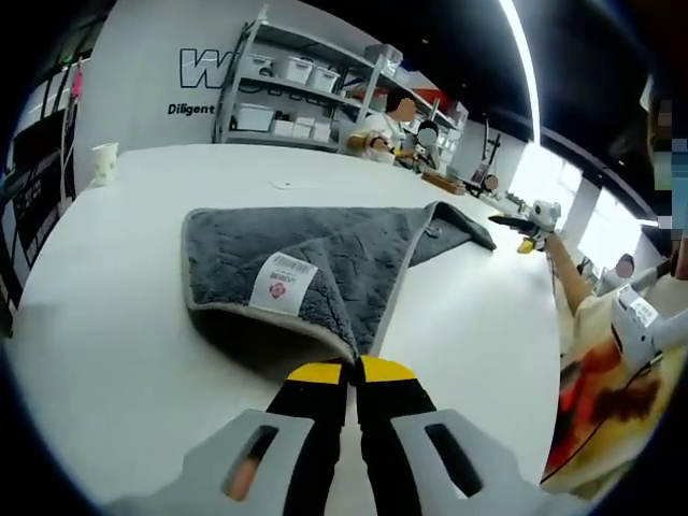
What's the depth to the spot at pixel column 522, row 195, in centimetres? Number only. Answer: 416.5
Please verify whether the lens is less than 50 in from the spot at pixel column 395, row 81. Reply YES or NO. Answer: NO
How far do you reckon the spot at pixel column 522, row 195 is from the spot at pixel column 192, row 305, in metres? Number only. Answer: 6.123
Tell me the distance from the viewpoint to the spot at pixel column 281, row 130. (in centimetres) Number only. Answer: 209.7
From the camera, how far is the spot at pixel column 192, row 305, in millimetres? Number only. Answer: 138
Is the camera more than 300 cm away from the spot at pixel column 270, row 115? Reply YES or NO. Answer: NO
